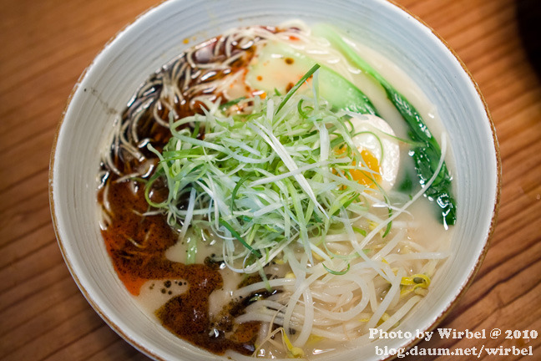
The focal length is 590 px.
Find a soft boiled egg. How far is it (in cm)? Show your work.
Position in the image: (376, 150)
Opposite edges: (367, 114), (385, 190)
Apparent size = √((385 − 367)² + (190 − 114)²) = 78 px
True size ≈ 3.5 cm
Depth = focal length × true size / apparent size = 590 × 3.5 / 78 = 26.5 cm
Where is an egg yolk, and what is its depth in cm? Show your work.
Position in the image: (365, 174)
Opposite edges: (343, 149), (376, 187)
Apparent size = √((376 − 343)² + (187 − 149)²) = 50 px
True size ≈ 2.2 cm
Depth = focal length × true size / apparent size = 590 × 2.2 / 50 = 26.0 cm
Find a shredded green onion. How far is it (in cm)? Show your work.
Position in the image: (264, 176)
Opposite edges: (147, 185), (364, 168)
Apparent size = √((364 − 147)² + (185 − 168)²) = 218 px
True size ≈ 9.1 cm
Depth = focal length × true size / apparent size = 590 × 9.1 / 218 = 24.6 cm
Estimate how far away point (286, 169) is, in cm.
24.3
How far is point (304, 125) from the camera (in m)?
0.251
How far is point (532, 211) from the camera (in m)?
0.277
